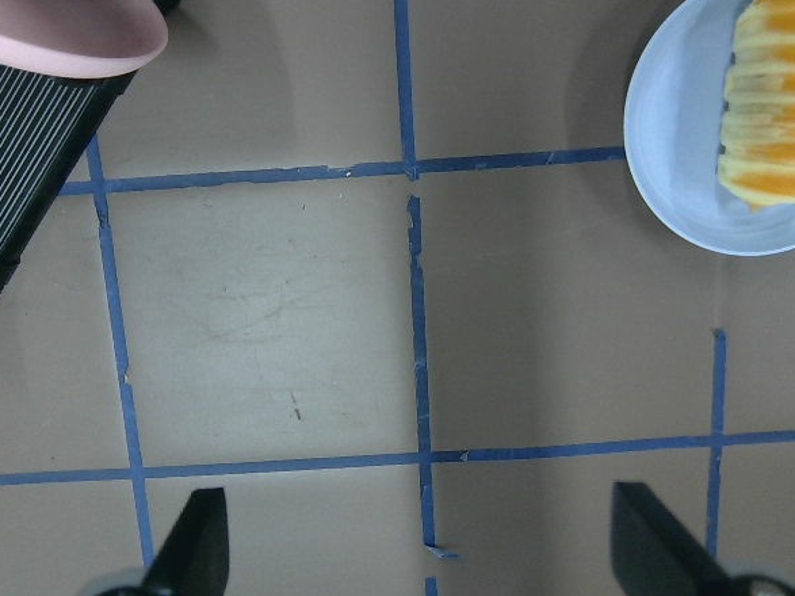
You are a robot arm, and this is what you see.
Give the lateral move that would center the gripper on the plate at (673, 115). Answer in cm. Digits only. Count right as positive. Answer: 21.6
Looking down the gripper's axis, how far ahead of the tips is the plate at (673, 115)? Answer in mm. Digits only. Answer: 328
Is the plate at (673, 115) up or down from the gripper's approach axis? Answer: up
